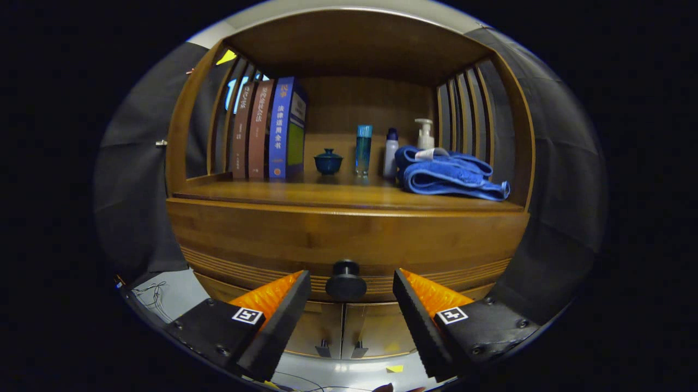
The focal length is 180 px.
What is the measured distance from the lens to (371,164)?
502 mm

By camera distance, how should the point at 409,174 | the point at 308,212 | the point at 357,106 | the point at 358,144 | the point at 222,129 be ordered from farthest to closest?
the point at 357,106 → the point at 358,144 → the point at 222,129 → the point at 409,174 → the point at 308,212

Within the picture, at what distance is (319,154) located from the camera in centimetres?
40.0

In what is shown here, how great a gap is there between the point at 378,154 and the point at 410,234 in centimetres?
38.9

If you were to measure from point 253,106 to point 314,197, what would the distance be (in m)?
0.304

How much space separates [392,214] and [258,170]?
31.1 cm

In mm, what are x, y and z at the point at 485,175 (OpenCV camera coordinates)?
(217, -53, 232)

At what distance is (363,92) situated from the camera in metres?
0.436

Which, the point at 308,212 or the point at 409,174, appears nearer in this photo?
the point at 308,212

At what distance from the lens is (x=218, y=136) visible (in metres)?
0.267

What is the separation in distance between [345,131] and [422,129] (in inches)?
8.39

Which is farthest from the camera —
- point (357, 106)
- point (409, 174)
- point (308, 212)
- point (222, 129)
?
point (357, 106)

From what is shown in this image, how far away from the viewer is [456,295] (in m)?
0.085

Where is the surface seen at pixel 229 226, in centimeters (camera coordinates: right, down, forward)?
(-12.7, 2.7, 15.0)

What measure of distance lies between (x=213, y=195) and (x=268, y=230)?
9.9 centimetres

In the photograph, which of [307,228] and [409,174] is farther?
[409,174]

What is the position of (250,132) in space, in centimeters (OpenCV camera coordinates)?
(-21.6, -17.2, 30.3)

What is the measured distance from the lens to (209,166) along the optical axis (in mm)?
245

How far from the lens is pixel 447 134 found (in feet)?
1.413

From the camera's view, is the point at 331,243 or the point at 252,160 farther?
the point at 252,160

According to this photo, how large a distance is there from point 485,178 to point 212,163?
0.487 m

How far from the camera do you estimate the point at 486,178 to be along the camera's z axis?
23.5 centimetres

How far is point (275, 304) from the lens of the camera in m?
0.085
